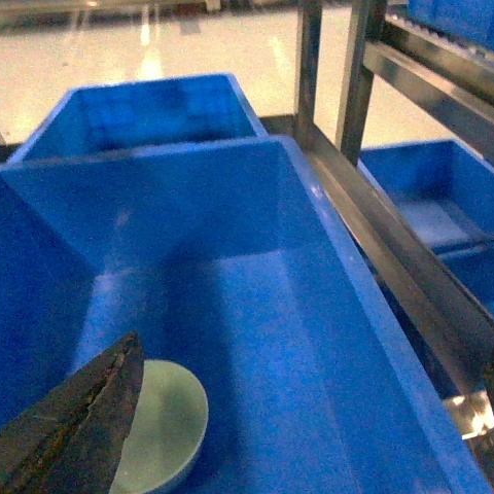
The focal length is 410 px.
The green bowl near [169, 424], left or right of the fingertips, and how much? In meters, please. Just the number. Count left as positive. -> 0.11
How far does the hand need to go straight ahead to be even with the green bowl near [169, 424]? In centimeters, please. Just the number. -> 18
